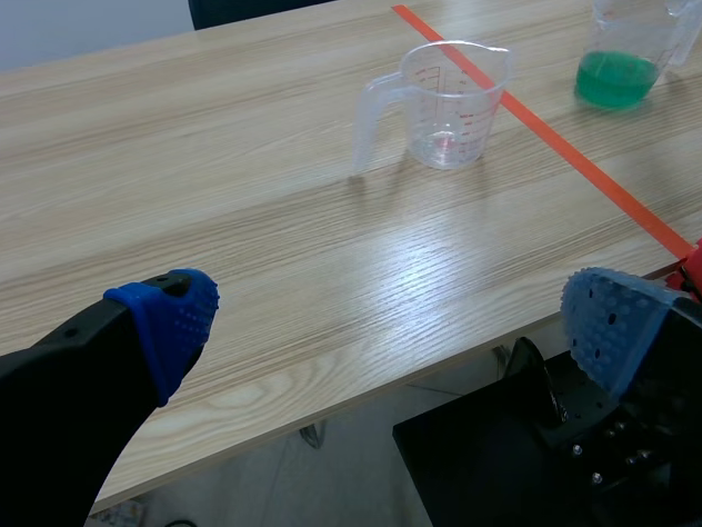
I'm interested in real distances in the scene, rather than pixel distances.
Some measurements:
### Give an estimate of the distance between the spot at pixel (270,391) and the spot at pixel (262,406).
About 1 centimeter, straight-line.

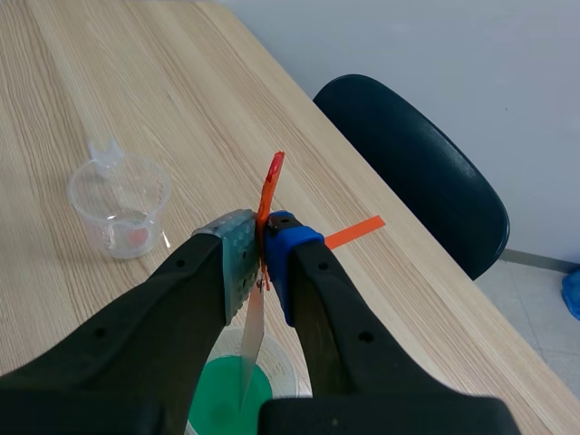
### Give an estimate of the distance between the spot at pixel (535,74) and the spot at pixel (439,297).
About 80 centimeters, straight-line.

